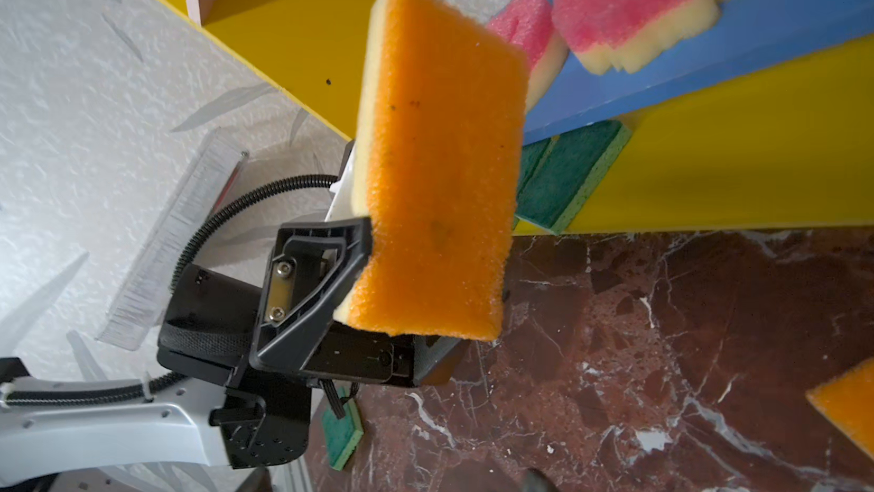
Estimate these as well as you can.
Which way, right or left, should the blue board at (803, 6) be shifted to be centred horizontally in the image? Left.
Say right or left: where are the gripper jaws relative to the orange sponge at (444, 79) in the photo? Left.
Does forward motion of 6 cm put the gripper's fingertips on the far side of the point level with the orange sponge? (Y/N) N.
